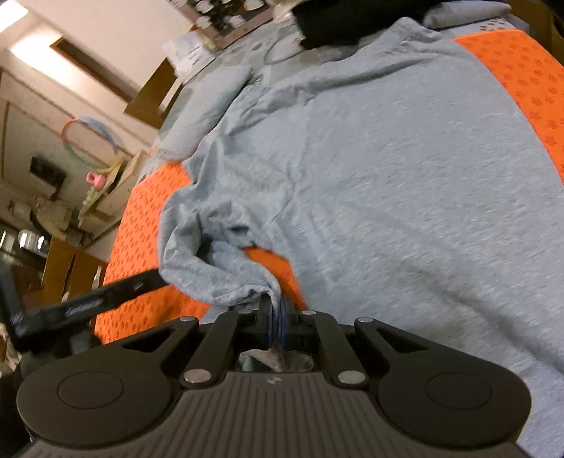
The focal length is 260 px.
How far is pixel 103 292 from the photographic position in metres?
0.18

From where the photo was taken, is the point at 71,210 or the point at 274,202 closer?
the point at 274,202

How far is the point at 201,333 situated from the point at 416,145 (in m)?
0.18

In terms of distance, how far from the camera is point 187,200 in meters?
0.27

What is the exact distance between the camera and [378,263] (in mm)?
146

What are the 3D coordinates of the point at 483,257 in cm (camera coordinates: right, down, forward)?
(11.4, 1.0, 11.2)

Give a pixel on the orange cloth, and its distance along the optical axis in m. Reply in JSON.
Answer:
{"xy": [140, 225], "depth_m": 0.406}

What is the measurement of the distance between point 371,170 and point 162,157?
35.3cm

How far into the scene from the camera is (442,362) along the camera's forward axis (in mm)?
54

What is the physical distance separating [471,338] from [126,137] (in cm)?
304.5

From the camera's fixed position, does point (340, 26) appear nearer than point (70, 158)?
Yes

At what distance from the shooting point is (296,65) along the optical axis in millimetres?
340

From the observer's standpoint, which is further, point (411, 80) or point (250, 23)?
point (250, 23)

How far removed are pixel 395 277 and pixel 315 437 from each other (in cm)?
11.7

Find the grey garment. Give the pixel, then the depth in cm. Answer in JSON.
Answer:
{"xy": [405, 158], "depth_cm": 16.4}

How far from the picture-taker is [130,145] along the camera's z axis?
243.7cm

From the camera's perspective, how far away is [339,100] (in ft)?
0.72

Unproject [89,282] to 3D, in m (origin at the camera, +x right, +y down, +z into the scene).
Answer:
(-0.684, 0.159, 0.765)

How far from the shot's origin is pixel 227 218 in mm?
207
